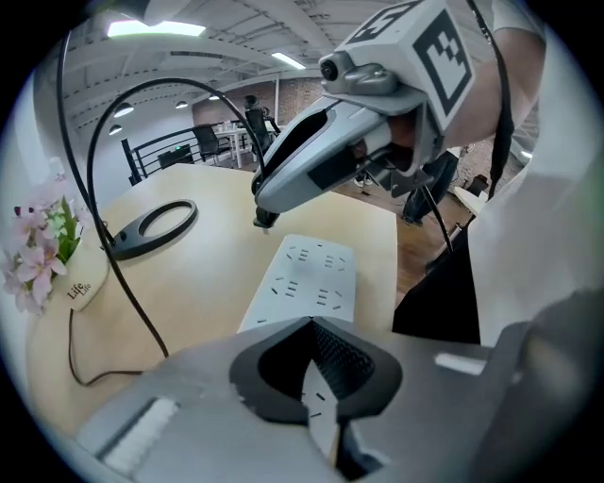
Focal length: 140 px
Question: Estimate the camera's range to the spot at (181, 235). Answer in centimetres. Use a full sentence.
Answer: The depth of the spot at (181, 235) is 21.2 centimetres.

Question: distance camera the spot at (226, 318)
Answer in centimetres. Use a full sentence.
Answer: Along the camera's viewing axis, the spot at (226, 318) is 13.6 centimetres out.

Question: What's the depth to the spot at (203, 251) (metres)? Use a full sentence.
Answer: In camera coordinates, the spot at (203, 251) has a depth of 0.197 metres.

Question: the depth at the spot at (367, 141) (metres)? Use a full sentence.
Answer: Along the camera's viewing axis, the spot at (367, 141) is 0.071 metres out.

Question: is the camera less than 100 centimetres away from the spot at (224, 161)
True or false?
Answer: false

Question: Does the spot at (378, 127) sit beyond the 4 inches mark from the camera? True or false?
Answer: false

